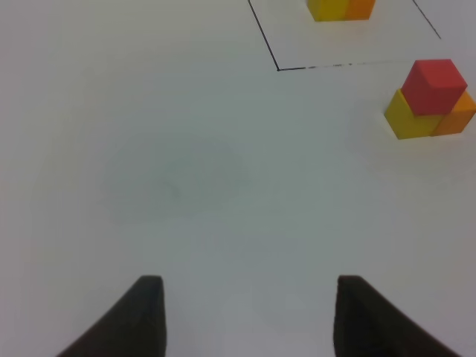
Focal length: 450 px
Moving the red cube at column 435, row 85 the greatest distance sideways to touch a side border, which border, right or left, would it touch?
left

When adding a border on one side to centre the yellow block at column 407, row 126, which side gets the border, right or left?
right

